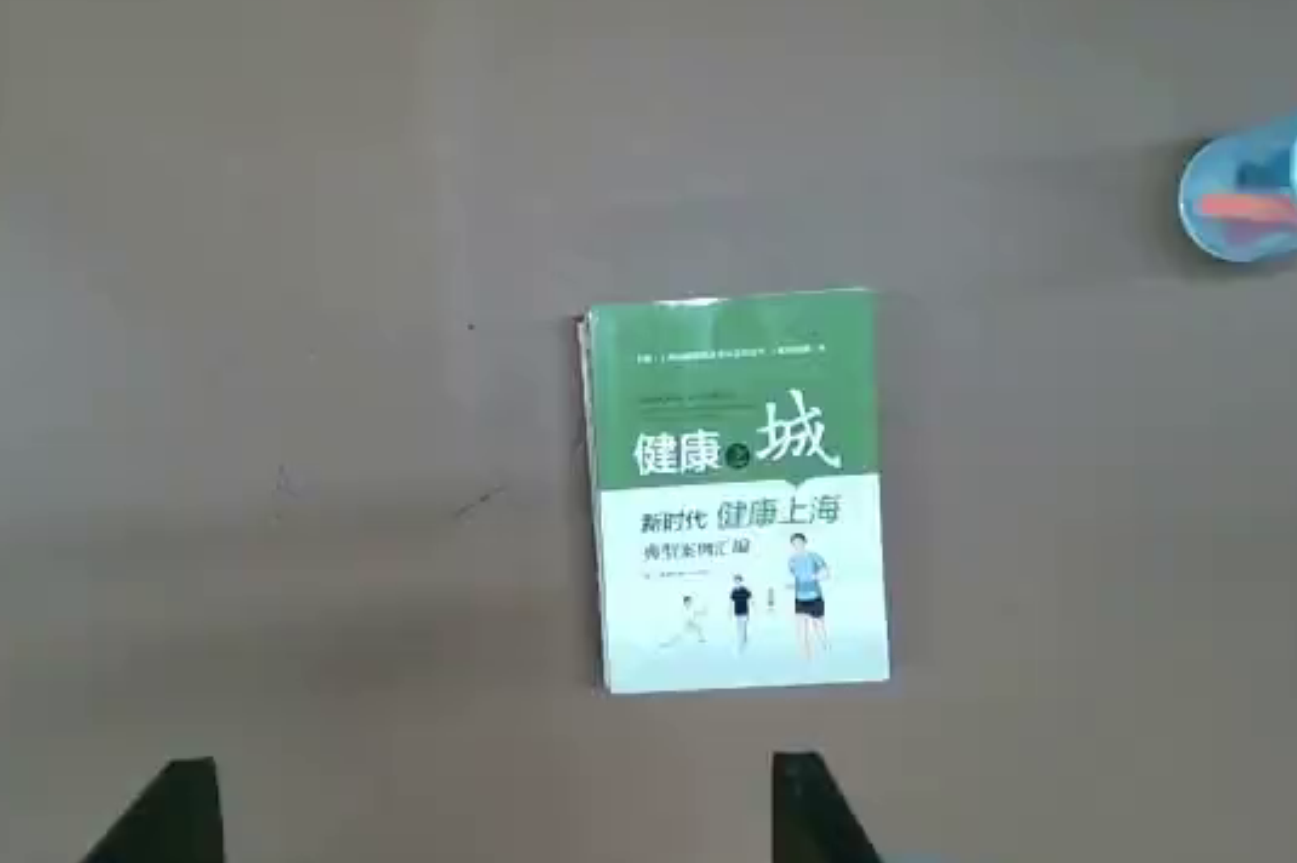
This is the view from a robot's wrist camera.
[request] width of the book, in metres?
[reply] 0.173 m, roughly.
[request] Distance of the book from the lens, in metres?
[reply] Estimated at 0.567 m.
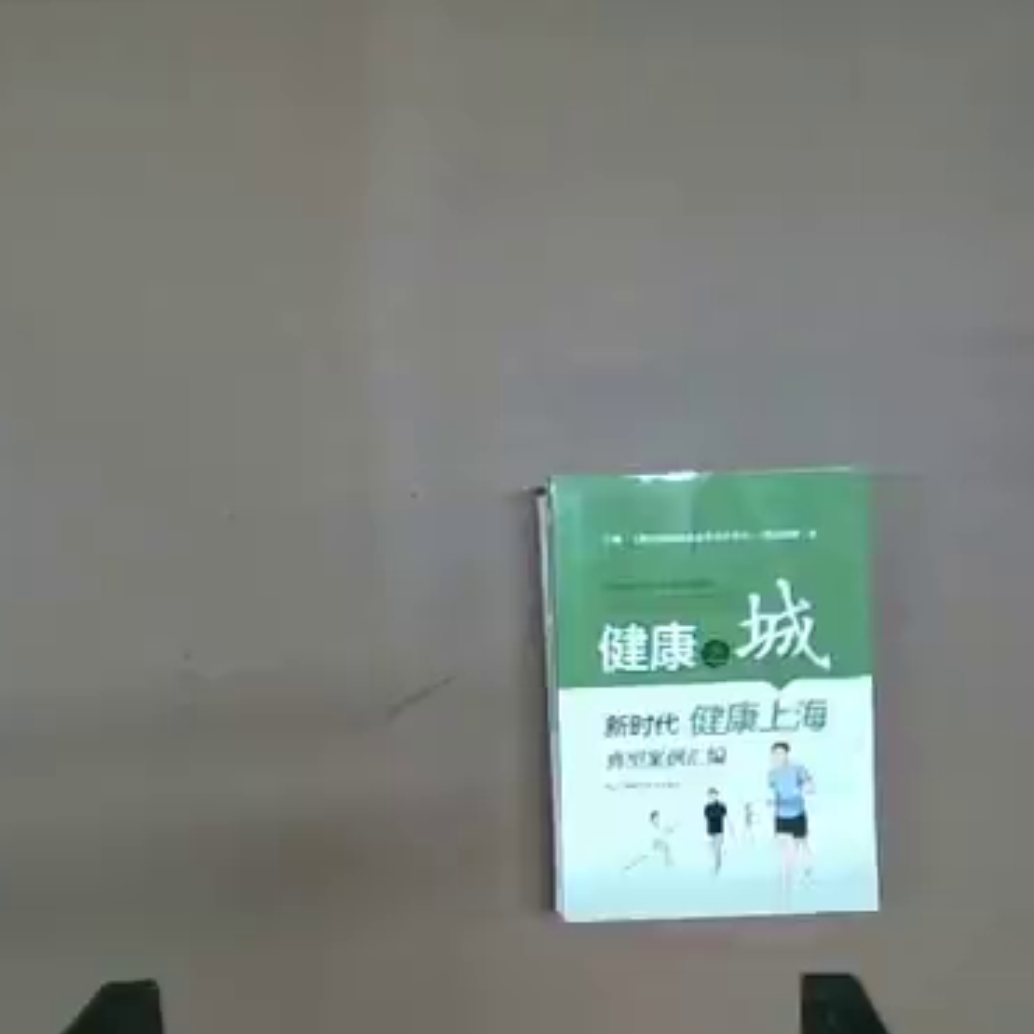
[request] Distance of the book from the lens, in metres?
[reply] Estimated at 0.577 m.
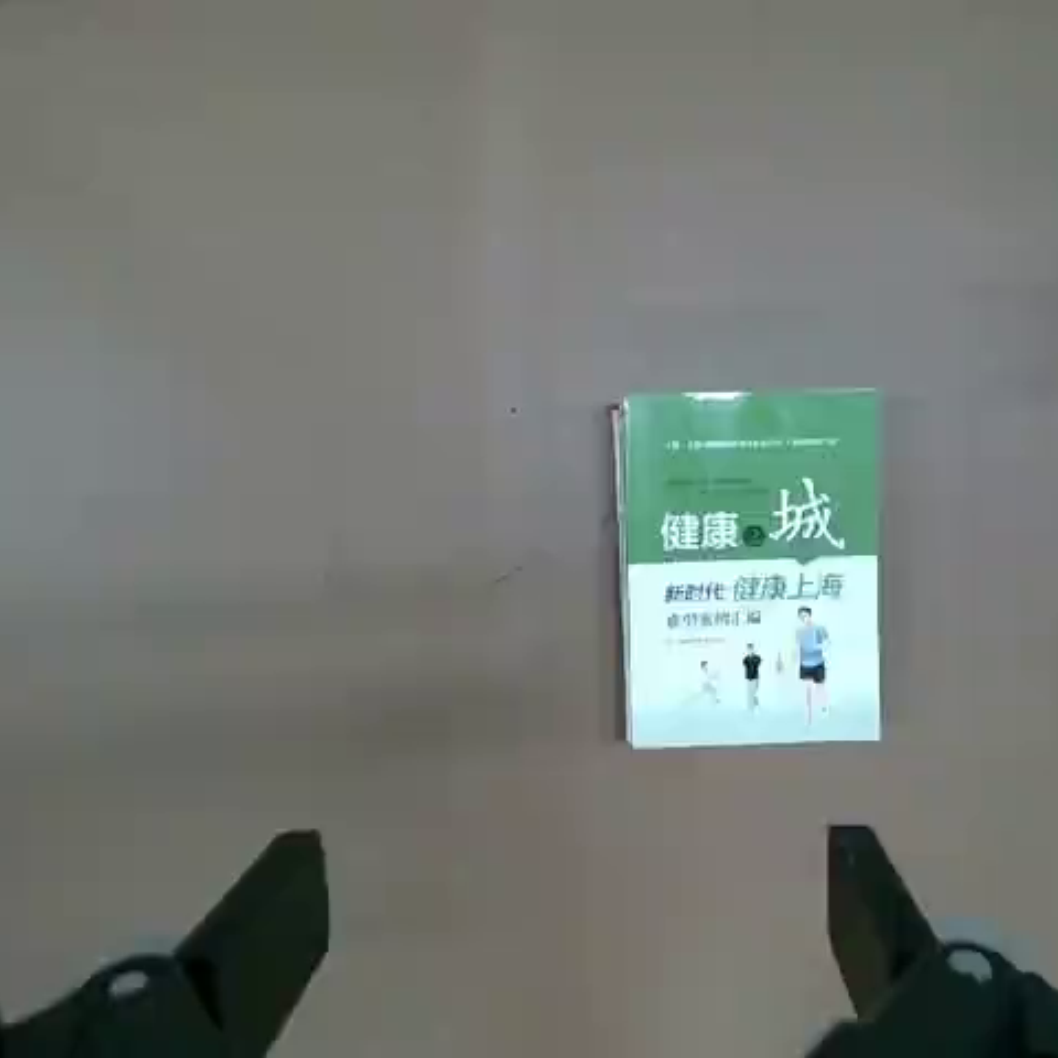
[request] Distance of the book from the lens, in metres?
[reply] Estimated at 0.571 m.
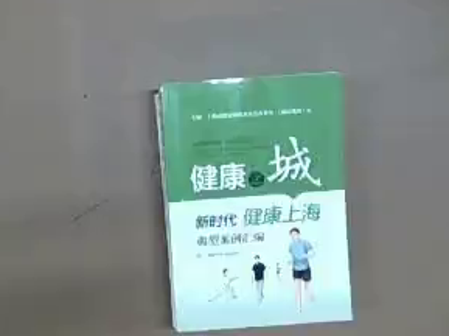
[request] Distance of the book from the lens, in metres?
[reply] Estimated at 0.571 m.
